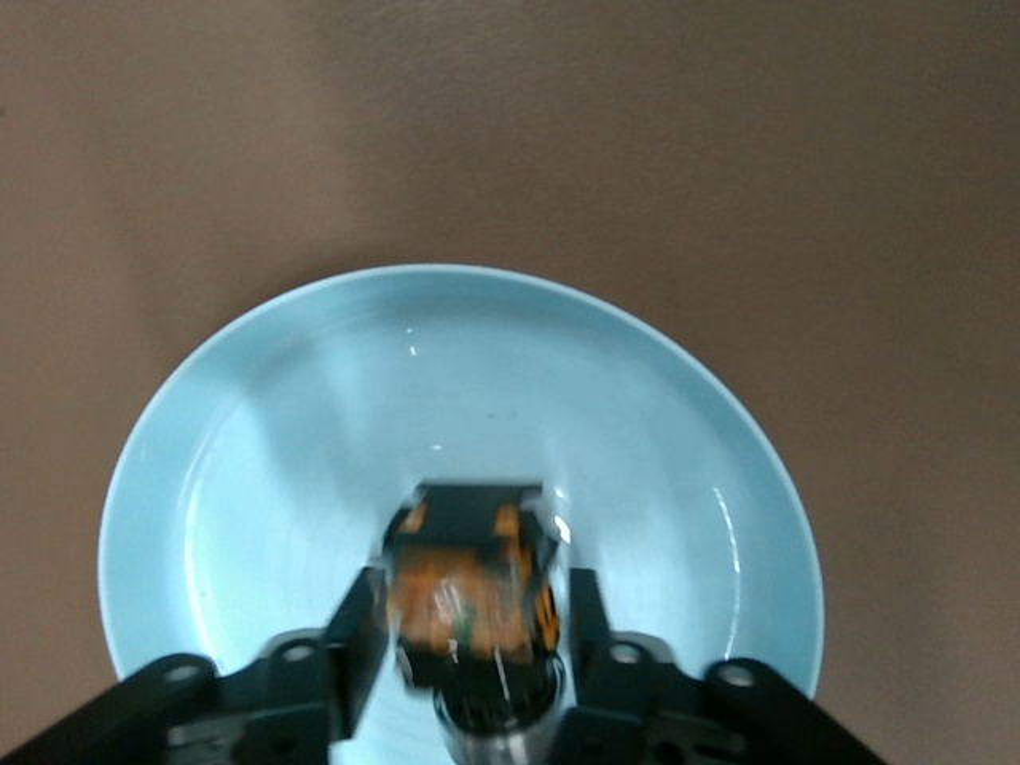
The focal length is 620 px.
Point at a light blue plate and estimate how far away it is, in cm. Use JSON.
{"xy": [266, 466], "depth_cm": 16.4}
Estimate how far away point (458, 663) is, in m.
0.127
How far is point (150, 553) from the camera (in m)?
0.168
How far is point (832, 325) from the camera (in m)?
0.153
